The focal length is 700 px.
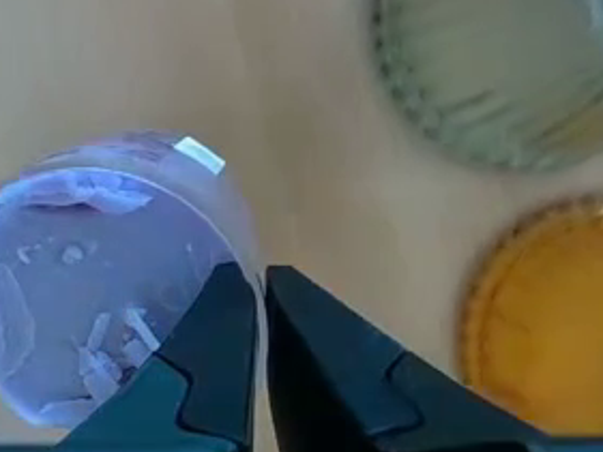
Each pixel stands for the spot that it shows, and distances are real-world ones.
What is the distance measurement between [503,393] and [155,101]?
0.360 ft

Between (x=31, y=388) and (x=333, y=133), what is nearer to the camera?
(x=31, y=388)

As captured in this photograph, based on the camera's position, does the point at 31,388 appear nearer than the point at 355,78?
Yes

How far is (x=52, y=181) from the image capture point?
0.352 ft

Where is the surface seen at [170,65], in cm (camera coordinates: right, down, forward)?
(-3.2, -3.9, 16.6)

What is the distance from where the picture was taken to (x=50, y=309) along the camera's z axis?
0.11 meters

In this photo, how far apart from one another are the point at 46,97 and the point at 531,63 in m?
0.11

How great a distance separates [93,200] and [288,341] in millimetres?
42

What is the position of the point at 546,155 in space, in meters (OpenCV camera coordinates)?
(0.057, -0.017, 0.174)

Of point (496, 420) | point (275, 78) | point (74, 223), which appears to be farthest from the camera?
point (275, 78)

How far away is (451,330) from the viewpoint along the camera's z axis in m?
0.18

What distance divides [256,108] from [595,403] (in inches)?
3.97

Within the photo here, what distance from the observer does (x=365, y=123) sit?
0.17 metres

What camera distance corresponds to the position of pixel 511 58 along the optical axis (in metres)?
0.15

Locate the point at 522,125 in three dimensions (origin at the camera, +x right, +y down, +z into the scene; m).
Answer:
(0.049, -0.023, 0.163)

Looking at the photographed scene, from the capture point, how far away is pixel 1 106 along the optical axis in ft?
0.53

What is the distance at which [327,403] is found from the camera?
74mm

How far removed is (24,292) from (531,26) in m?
0.11

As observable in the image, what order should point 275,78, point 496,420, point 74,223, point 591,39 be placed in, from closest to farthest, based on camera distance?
1. point 496,420
2. point 74,223
3. point 591,39
4. point 275,78

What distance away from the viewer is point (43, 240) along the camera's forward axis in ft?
0.36

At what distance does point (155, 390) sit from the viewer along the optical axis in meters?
0.07

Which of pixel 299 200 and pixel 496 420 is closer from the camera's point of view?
pixel 496 420

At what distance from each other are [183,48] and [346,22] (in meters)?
0.04
